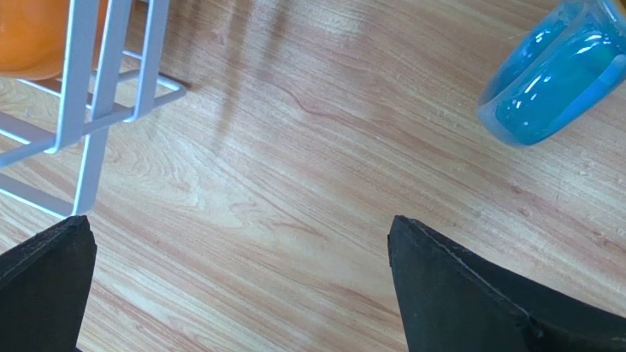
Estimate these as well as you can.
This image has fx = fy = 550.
<question>What's the camera depth reading for the spot at (404, 108) (mm)? Digits only.</question>
<answer>271</answer>
<question>Looking at this photo, what's the depth of the spot at (537, 81) (mm)? Digits only.</question>
<answer>155</answer>
<question>how far away is the spot at (543, 296) from the camera in this shot
Use mm. Digits only.</question>
<answer>96</answer>
<question>How far away does the spot at (454, 43) sit from the point where this was shot (mm)? Digits only.</question>
<answer>255</answer>
<question>Between the spot at (366, 29) and the spot at (315, 118), what's the distance (mm)? Digits only.</question>
<answer>51</answer>
<question>For this image, determine the depth of the spot at (450, 49). Use mm. Digits only.</question>
<answer>256</answer>
<question>Does the gap between the lens and the spot at (315, 118) exceed 100 millimetres?</question>
<answer>yes</answer>
